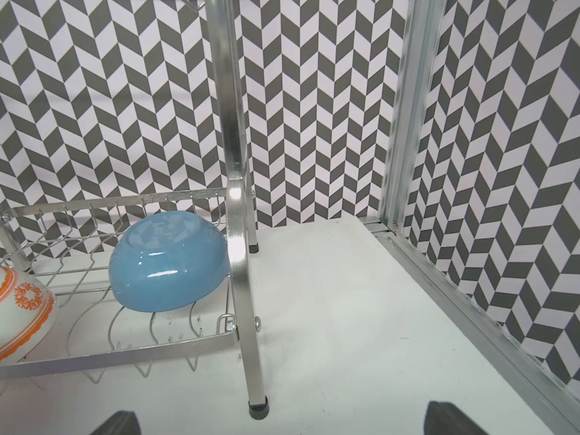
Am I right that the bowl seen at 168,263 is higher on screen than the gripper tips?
yes

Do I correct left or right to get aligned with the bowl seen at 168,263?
left

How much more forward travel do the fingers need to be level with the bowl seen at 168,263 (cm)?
14.7

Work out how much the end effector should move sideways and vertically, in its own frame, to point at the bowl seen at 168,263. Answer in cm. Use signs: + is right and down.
[-7.9, 2.9]

